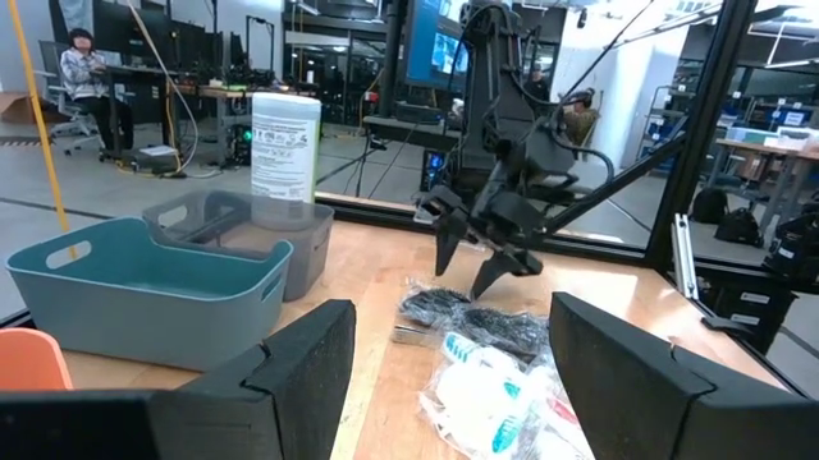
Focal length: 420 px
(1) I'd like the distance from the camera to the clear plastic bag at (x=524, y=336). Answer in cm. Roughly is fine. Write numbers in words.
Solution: Forty-one centimetres
